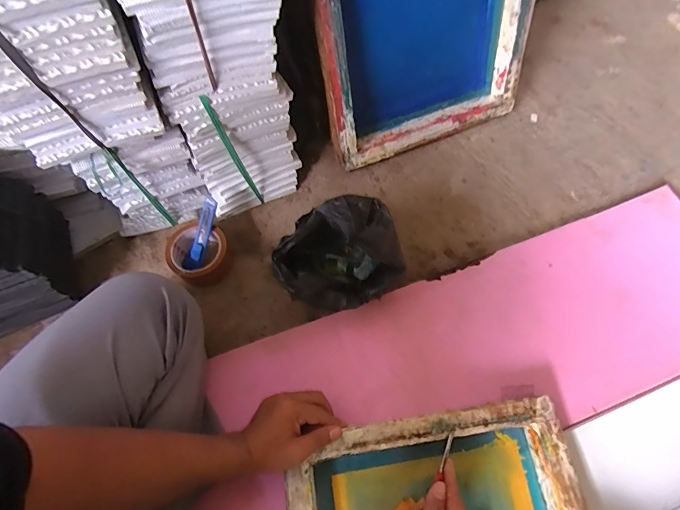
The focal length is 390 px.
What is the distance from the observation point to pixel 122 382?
427 mm

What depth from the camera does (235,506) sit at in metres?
0.504

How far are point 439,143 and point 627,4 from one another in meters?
0.570

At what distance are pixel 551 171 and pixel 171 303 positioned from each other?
690 millimetres

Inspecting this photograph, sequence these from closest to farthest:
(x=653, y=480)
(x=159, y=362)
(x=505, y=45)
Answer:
(x=159, y=362), (x=653, y=480), (x=505, y=45)

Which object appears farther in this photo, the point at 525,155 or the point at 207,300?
the point at 525,155

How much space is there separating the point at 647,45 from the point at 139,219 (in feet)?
3.515

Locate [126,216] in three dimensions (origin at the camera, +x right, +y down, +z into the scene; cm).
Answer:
(-35.7, -6.4, 65.3)

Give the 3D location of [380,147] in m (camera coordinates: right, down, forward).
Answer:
(0.074, -0.195, 0.711)

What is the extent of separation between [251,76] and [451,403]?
527 millimetres

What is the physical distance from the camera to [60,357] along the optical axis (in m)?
0.414

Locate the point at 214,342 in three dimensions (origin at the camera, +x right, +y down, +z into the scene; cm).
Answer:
(-19.7, 13.6, 61.1)

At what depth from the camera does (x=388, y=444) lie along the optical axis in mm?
507

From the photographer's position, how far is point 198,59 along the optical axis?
46.5 cm

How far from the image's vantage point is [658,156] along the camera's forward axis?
0.725m

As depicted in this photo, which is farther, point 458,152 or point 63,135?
point 458,152

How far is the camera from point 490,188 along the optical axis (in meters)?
0.718

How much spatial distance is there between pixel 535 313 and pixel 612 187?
30.7 centimetres

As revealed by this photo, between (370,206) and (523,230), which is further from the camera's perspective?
(523,230)

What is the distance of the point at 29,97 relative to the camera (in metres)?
0.408

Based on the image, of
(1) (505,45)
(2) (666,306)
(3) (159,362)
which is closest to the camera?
(3) (159,362)

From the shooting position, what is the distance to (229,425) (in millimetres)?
540

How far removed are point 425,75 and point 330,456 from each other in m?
0.645
